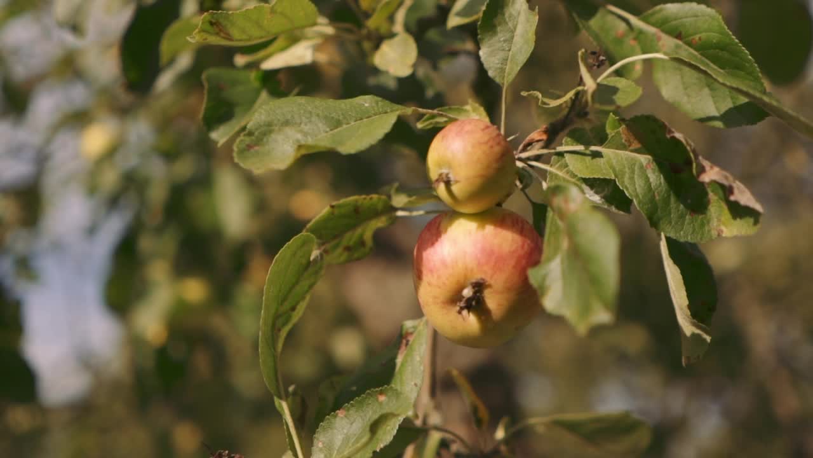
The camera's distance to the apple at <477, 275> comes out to 48.5 centimeters.
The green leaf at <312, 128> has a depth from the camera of 48.3 centimeters.
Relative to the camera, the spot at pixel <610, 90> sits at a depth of 50.2 centimeters.
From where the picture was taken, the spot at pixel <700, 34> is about 52.2 centimeters away.
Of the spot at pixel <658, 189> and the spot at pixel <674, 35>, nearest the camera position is the spot at pixel <658, 189>.
